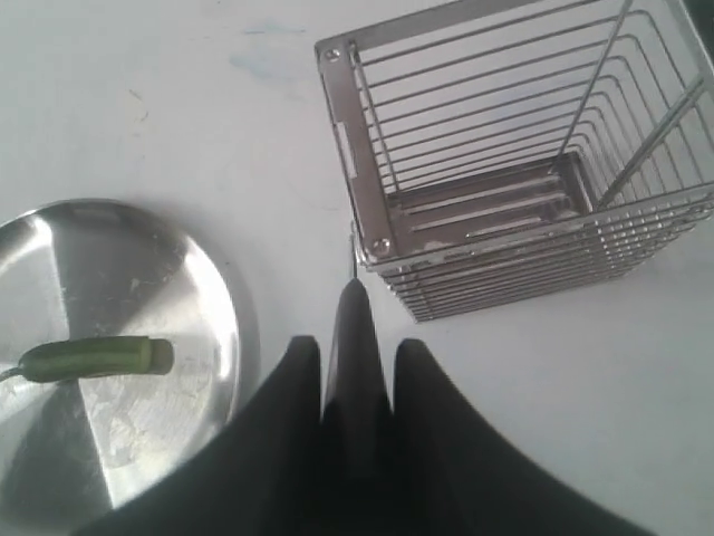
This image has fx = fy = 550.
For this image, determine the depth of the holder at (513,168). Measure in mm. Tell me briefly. From the viewpoint of this photo, the holder at (513,168) is 431 mm away.
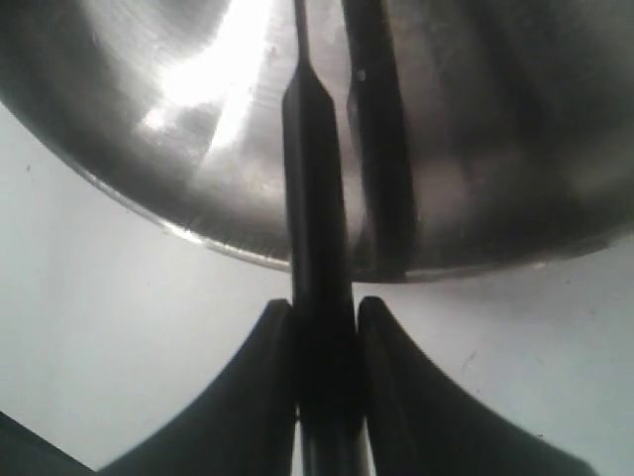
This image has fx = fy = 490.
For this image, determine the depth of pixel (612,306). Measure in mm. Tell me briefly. From the viewpoint of this photo, pixel (612,306) is 127 mm away.
